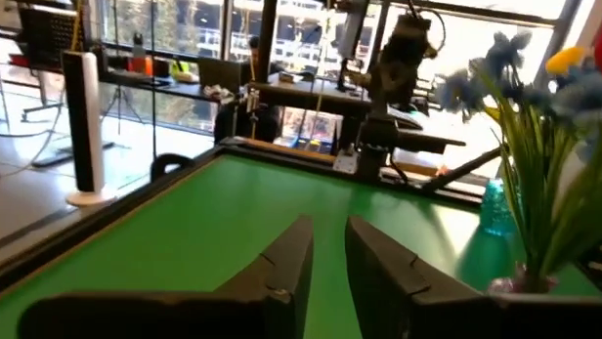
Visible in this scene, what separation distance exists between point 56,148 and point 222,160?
3.249 metres

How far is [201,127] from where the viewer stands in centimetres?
383.7

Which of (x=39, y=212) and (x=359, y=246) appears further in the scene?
(x=39, y=212)

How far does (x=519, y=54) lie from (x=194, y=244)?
433mm

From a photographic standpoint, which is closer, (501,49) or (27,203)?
(501,49)

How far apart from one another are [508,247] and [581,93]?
50.1 centimetres

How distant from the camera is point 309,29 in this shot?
334.4cm

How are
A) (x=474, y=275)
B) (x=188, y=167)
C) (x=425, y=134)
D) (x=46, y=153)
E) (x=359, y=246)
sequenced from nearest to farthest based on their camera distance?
(x=359, y=246), (x=474, y=275), (x=188, y=167), (x=425, y=134), (x=46, y=153)

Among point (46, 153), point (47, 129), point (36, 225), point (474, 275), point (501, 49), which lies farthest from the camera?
point (47, 129)

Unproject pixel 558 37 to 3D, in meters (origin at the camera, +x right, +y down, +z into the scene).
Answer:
(2.494, -1.278, 3.053)

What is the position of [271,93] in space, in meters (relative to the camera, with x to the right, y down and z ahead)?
(-0.109, -0.279, 1.165)

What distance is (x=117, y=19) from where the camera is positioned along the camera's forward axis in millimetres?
3369

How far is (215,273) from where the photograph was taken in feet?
1.335

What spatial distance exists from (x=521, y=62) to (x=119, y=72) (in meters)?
2.701

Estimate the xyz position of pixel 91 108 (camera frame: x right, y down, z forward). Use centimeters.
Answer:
(-147.0, -42.5, 220.5)

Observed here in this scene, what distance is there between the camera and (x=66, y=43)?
214.1 cm

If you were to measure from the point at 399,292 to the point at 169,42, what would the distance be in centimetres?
396.6

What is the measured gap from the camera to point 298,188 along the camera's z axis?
69.7cm

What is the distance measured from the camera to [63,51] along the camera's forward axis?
2.037 metres

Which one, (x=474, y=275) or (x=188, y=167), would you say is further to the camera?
(x=188, y=167)

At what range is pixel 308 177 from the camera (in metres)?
0.769

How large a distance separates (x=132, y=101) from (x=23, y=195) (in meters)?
1.765

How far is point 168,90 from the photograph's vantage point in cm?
229.6
